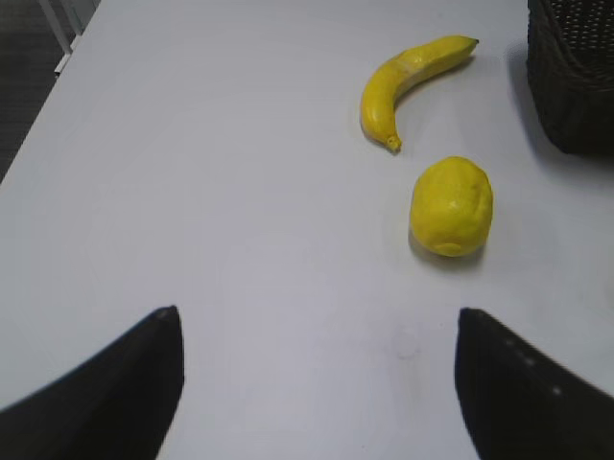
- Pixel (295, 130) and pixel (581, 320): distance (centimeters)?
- ~31.8 cm.
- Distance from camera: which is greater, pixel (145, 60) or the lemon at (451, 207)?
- Pixel (145, 60).
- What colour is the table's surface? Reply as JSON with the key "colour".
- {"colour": "white"}
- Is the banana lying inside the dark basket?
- No, the banana is lying on the table, outside the basket.
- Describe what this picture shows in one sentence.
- A banana and a rounded yellow fruit sit on a pale tabletop near a dark woven basket, with two dark gripper fingers blurred at the bottom edge.
